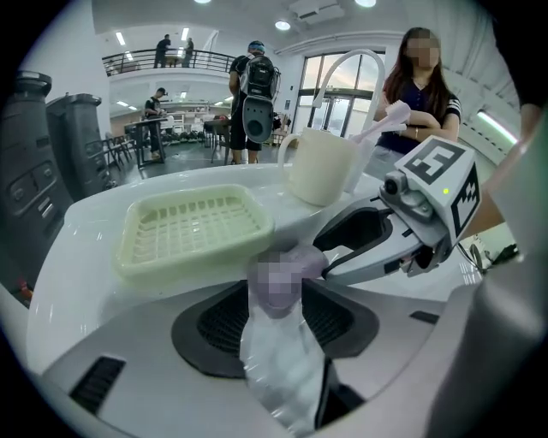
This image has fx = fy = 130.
Looking at this photo, is the point at (324,238) farther from the camera than the point at (321,289)? Yes or no? Answer: Yes
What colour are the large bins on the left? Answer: Dark grey
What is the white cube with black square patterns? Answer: It is a block of printed visual markers.
The dish @ (193,227) — depth (mm)? Just the number. Answer: 99
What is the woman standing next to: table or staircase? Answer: Table
